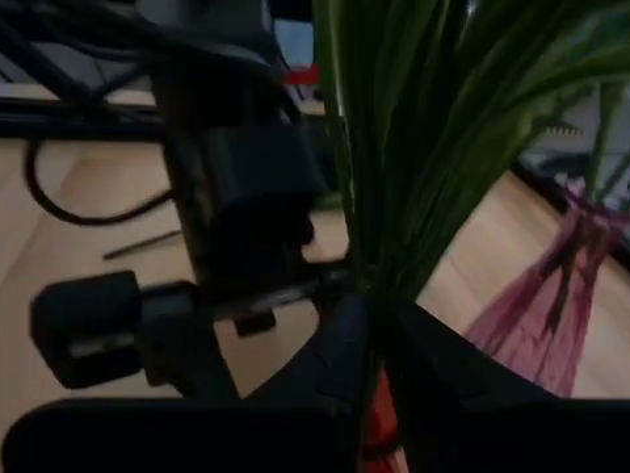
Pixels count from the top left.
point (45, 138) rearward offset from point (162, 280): 6.3 inches
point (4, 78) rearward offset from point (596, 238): 16.1 inches
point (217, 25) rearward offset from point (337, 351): 4.6 inches
